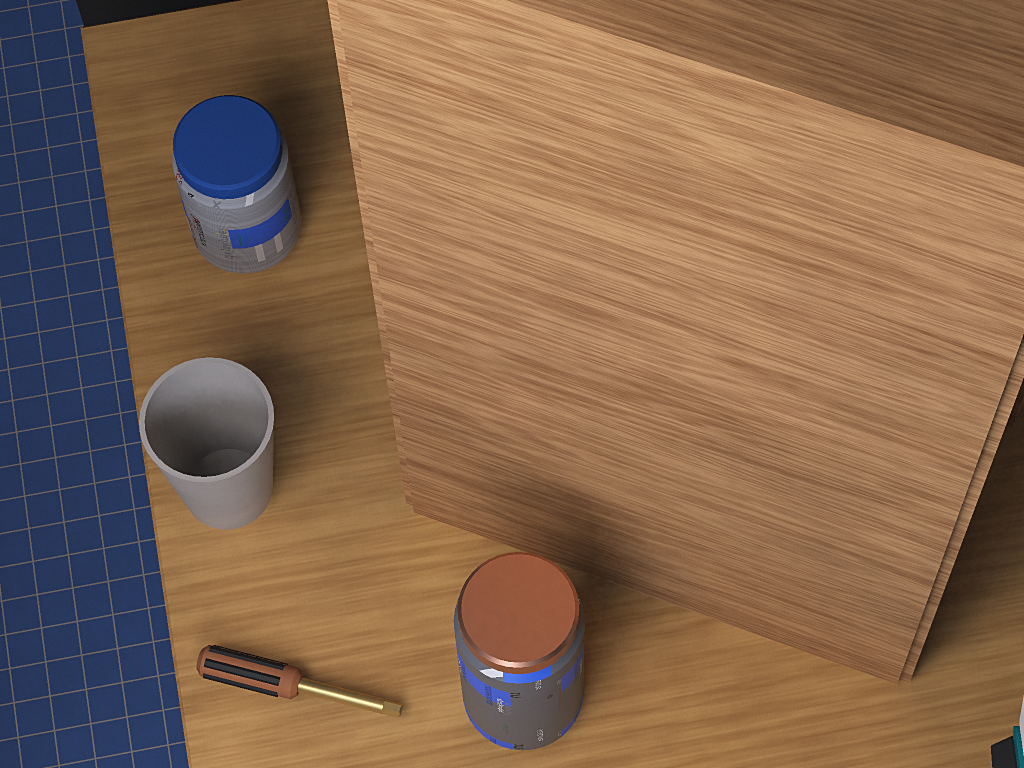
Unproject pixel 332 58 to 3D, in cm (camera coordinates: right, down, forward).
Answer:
(-11.0, -20.0, 168.4)

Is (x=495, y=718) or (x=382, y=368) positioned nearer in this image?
(x=495, y=718)

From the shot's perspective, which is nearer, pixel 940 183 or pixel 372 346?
pixel 940 183

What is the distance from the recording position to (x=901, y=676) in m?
1.513

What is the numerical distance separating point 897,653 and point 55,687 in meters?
0.966

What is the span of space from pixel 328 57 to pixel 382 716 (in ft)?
1.382

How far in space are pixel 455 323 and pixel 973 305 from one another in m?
0.298

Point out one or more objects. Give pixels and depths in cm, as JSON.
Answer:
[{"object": "jar", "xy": [520, 650], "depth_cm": 137.4}, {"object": "screwdriver", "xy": [280, 680], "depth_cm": 150.6}]

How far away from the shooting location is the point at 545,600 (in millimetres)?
1385

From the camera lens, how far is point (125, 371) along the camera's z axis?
92.51 inches

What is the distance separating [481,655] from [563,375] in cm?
16.3

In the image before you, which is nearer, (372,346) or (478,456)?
(478,456)

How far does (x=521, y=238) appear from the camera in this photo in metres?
1.185

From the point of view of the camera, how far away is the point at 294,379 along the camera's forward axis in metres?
1.598

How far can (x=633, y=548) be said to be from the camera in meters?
1.481

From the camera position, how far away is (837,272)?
1102mm

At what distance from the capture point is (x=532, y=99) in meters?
1.069

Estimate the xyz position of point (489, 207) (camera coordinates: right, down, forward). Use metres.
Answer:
(-0.010, -0.075, 1.169)
